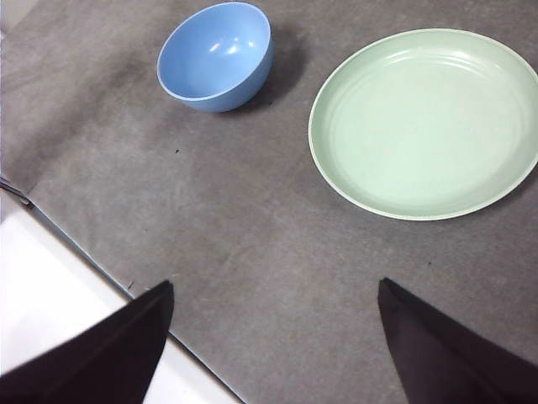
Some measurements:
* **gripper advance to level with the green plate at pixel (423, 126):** 10 in.
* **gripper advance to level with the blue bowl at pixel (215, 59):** 16 in.
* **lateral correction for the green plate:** Right.
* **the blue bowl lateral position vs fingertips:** Left by 3 in.
